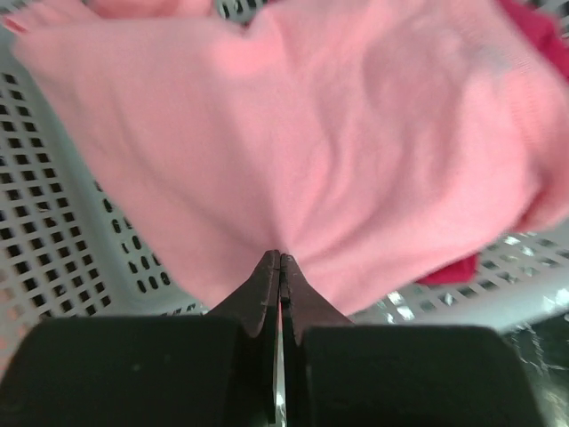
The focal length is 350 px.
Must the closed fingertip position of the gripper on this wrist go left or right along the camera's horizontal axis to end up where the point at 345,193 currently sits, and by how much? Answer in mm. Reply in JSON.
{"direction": "right", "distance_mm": 30}

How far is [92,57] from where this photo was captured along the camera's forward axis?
0.544ft

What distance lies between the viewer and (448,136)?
0.507 ft

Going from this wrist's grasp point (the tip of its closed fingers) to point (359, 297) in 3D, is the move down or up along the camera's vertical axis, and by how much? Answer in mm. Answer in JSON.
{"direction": "down", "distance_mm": 19}

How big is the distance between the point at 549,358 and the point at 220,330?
339mm

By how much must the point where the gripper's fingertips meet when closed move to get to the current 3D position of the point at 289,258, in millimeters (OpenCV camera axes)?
(3, -3, -15)

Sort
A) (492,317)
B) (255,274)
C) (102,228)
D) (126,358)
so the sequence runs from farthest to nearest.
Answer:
(102,228) → (492,317) → (255,274) → (126,358)

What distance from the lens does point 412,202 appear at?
6.07 inches

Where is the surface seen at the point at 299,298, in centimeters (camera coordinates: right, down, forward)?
(0.4, 2.2, 9.2)

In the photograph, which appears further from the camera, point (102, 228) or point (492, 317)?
point (102, 228)

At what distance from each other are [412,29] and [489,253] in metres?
0.124

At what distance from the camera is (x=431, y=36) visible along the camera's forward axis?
0.538 ft

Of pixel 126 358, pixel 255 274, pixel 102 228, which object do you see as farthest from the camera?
pixel 102 228

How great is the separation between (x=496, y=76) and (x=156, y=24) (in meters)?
0.162

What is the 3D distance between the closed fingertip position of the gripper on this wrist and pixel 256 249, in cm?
2.0

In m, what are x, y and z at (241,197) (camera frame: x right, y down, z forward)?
(-0.021, -0.009, 0.164)

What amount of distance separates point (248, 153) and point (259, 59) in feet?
0.163

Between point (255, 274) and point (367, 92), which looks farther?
point (367, 92)

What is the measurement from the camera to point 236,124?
0.537 feet

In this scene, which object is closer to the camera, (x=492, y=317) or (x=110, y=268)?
(x=492, y=317)

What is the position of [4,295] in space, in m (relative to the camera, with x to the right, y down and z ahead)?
(-0.150, 0.042, 0.182)

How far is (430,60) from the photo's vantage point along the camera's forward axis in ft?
0.528

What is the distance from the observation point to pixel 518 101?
0.153m

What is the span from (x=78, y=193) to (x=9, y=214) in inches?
1.94

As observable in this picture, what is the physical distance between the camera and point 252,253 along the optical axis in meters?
0.166

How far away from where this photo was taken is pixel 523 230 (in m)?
0.174
